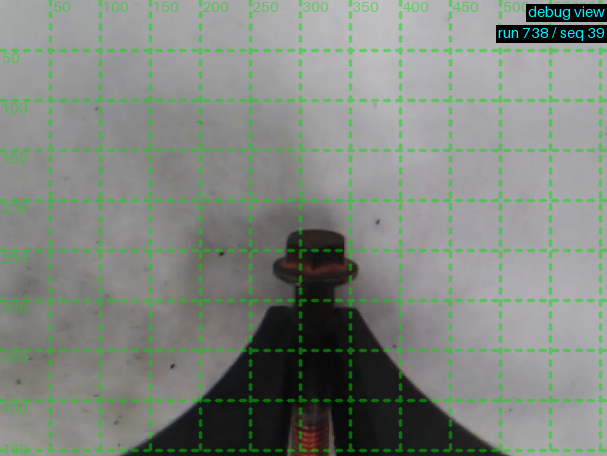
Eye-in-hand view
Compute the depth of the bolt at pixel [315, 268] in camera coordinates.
10.1cm
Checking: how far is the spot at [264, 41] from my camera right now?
12.7cm
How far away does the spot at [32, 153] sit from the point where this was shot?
13.2cm
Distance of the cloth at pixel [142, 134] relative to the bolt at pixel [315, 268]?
6.5cm
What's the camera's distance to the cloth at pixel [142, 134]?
13.0cm
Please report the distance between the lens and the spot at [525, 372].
12.6cm
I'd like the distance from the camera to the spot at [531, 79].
12.4cm
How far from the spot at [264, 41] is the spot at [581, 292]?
10.8cm
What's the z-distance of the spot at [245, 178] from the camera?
12.9cm
